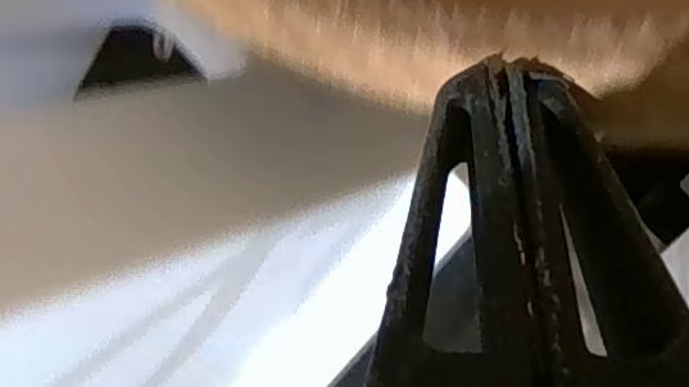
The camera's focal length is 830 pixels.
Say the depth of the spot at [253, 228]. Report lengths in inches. 7.4 inches
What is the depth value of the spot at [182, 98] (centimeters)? 20.7 centimeters
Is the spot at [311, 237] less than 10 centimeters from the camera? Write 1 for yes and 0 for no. 0
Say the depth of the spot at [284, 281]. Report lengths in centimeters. 23.7 centimeters
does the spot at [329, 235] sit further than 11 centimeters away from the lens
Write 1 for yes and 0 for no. 1
